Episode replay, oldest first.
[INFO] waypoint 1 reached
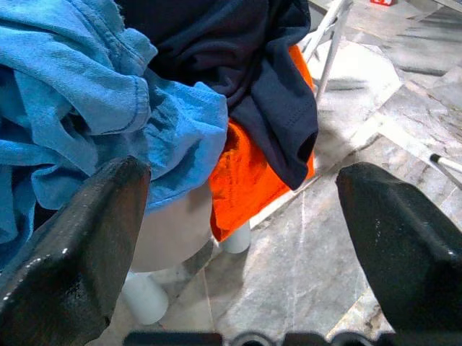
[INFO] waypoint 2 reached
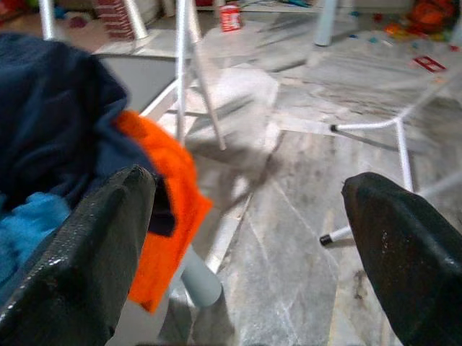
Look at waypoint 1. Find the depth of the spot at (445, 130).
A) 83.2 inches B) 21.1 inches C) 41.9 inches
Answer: C
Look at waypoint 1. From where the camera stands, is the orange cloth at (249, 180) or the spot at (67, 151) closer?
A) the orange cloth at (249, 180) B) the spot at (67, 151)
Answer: B
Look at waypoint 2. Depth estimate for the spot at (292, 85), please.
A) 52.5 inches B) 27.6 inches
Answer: A
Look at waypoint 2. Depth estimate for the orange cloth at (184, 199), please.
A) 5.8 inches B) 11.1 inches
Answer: B
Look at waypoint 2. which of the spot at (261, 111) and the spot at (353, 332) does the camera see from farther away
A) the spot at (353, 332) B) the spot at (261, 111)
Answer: B
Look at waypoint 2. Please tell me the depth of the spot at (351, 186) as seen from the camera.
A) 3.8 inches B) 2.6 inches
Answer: A
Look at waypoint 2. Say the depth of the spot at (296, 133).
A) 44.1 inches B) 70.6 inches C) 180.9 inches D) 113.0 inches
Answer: A
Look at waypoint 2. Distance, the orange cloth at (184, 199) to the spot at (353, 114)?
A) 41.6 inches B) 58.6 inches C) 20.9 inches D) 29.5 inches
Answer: A
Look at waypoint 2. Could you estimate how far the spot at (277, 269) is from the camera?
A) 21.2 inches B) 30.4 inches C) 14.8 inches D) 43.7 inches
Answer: B
